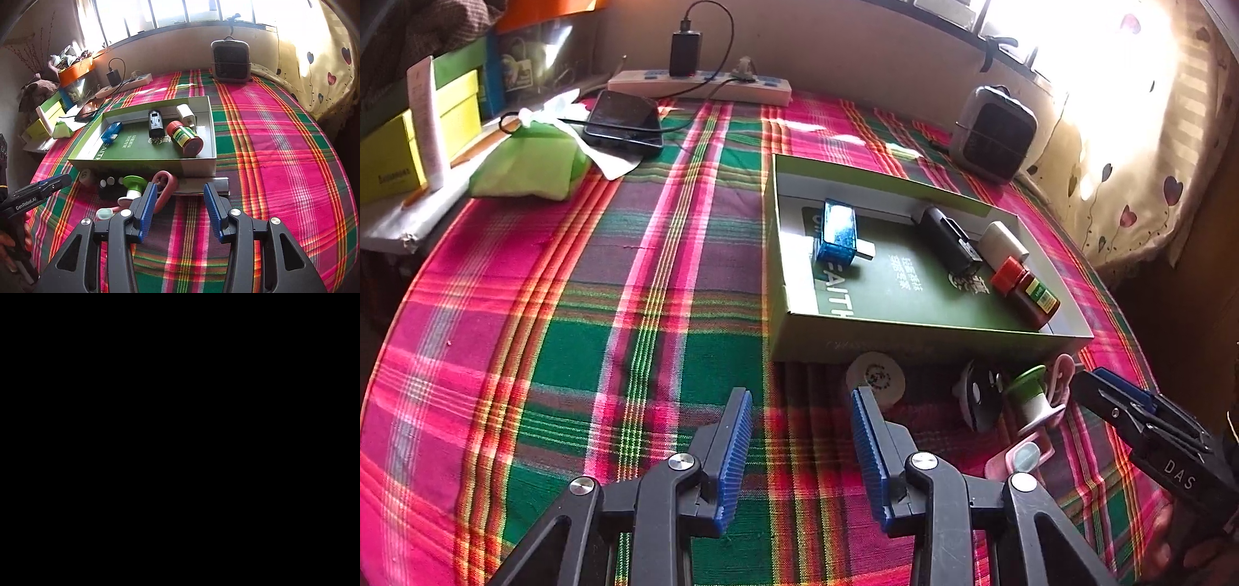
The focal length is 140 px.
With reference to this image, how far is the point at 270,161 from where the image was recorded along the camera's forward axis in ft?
0.53

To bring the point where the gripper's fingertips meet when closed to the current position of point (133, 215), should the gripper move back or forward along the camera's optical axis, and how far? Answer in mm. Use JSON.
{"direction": "back", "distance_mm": 54}

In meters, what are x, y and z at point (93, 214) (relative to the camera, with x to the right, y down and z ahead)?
(-0.119, 0.088, 0.152)

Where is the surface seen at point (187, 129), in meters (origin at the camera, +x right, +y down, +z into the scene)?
(0.011, -0.029, 0.184)

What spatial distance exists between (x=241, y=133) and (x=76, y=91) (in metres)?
0.73

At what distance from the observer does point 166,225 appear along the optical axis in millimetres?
134

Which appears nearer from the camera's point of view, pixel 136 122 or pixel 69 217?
pixel 69 217

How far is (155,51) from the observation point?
48.9 centimetres

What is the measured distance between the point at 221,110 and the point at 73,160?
0.947ft

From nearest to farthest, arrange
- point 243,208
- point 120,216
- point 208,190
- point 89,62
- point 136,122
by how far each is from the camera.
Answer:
point 120,216, point 208,190, point 243,208, point 136,122, point 89,62

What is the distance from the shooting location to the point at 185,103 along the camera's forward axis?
9.87 inches

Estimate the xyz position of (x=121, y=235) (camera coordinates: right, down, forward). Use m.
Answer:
(-0.030, 0.043, 0.058)

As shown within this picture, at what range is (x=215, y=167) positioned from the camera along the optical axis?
150 mm

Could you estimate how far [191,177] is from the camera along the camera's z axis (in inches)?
6.44

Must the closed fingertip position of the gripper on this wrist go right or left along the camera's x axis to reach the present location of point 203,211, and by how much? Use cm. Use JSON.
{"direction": "right", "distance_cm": 2.6}

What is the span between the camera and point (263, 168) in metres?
0.16

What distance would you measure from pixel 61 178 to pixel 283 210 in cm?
29.9

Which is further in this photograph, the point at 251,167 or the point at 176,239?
the point at 251,167

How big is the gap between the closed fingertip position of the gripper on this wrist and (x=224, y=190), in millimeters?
51

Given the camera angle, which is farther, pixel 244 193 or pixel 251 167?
pixel 251 167

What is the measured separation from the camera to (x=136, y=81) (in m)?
0.46

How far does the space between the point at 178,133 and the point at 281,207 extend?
16.2 cm

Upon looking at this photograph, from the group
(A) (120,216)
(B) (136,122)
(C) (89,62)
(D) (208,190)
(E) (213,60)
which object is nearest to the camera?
(A) (120,216)

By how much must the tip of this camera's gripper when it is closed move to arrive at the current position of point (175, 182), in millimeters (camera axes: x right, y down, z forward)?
(-5, -4, 17)

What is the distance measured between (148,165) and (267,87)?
1.324ft

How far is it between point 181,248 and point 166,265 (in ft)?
0.08

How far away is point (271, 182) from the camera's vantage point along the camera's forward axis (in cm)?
14.1
